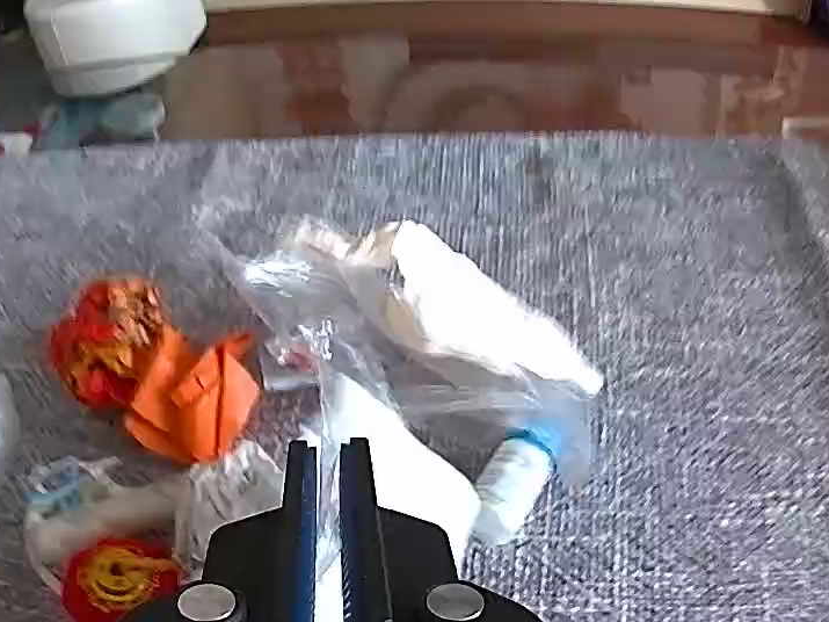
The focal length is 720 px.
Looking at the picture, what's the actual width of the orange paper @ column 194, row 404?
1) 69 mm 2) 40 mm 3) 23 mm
2

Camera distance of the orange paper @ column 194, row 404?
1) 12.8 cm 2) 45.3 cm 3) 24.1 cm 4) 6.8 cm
3

